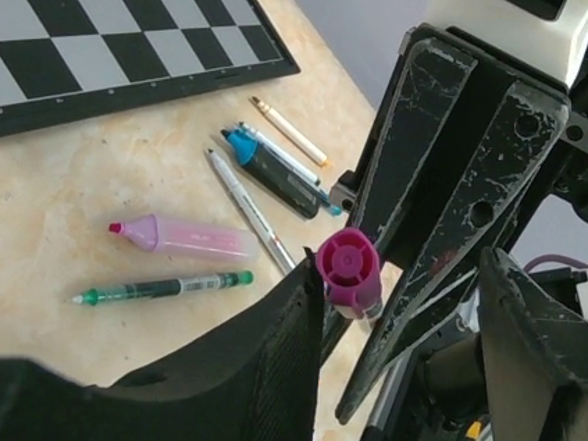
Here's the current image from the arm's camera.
Is point (274, 401) farther from the camera than point (451, 95)? Write 1 for yes and 0 for no.
0
Is point (42, 330) farther from the camera than point (426, 116)? Write 1 for yes and 0 for no.
1
Is point (513, 71) farther from the camera than point (159, 66)? Write 1 for yes and 0 for no.
0
is point (471, 77) closer than 30 centimeters to the camera
Write 1 for yes and 0 for no.
1
